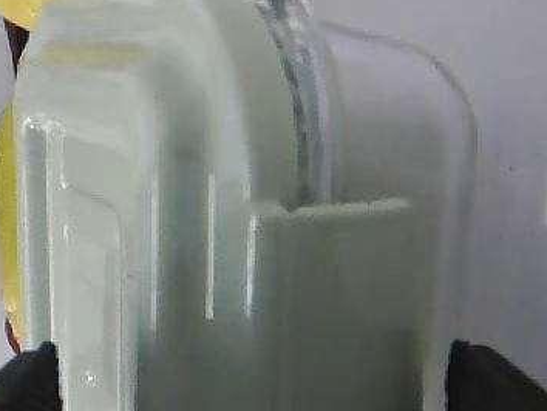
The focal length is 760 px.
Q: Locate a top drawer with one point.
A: There isn't a top drawer in this view.
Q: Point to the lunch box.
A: (223,203)
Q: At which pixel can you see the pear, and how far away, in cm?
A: I don't see any pear in this image.
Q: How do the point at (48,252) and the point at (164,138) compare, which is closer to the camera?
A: The point at (164,138)
